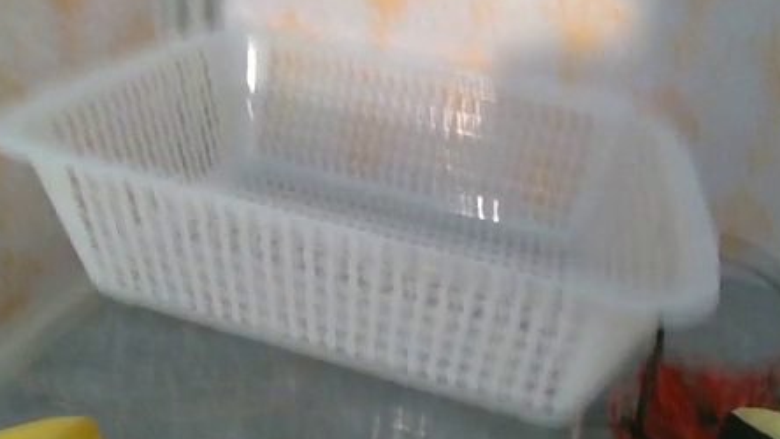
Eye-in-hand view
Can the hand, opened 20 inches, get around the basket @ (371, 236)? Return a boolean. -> true
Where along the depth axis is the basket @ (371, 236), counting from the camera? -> roughly 28.3 centimeters
